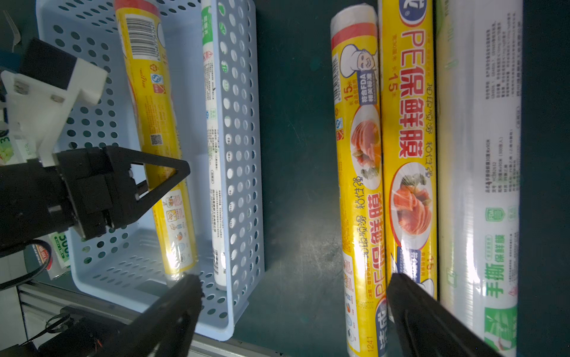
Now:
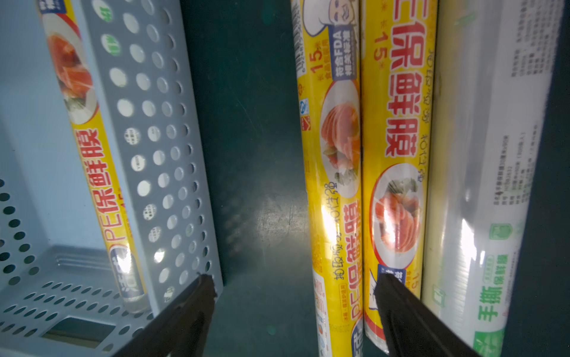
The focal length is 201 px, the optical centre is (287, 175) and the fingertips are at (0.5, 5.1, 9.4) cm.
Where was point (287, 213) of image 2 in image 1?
[322, 208]
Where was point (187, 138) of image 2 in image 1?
[253, 146]
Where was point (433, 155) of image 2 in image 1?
[439, 158]
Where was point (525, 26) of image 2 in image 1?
[490, 66]
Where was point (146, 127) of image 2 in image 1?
[234, 135]
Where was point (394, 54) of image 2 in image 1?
[402, 87]
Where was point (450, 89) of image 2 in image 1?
[446, 109]
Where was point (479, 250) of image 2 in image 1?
[479, 231]
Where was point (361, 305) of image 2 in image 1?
[384, 286]
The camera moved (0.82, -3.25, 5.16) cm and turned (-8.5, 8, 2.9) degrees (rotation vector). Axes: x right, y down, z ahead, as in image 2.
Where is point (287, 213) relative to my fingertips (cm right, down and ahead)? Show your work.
Match in image 1: (322, 208)
Lens distortion: small
Corrected for the turn = (322, 208) rotated by (8.5, -8, -2.9) degrees = (294, 177)
Disparity in y = 177 − 213 = -36 px
Pixels from centre = 177 − 175 = 2 px
Depth = (focal length × move down − pixels from centre × move ahead) ÷ disparity = (201 × (-3.25) − 2 × 5.16) ÷ (-36) = (-653.25 − 10.32) ÷ (-36) = -663.57 ÷ (-36) = 18.4 cm
Right of the camera ≈ -0.1 cm
Down from the camera ≈ 3.3 cm
Offset = (right, down, depth) − fingertips = (-0.1, 3.3, 18.4) − (0.5, 5.1, 9.4) = (-0.6, -1.8, 9.0) cm
If I closed now, would that point be between the fingertips? no
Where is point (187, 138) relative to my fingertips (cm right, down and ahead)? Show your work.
Match in image 1: (253, 146)
Lens distortion: small
Corrected for the turn = (253, 146) rotated by (8.5, -8, -2.9) degrees = (219, 116)
Disparity in x = 219 − 187 = 32 px
Pixels from centre = 219 − 287 = -68 px
Depth = (focal length × move right − pixels from centre × move ahead) ÷ disparity = (201 × 0.82 − (-68) × 5.16) ÷ 32 = (164.82 − (-350.88)) ÷ 32 = 515.7 ÷ 32 = 16.1 cm
Right of the camera ≈ -8.1 cm
Down from the camera ≈ -2.7 cm
Offset = (right, down, depth) − fingertips = (-8.1, -2.7, 16.1) − (0.5, 5.1, 9.4) = (-8.6, -7.8, 6.7) cm
If I closed now, would that point be between the fingertips? no
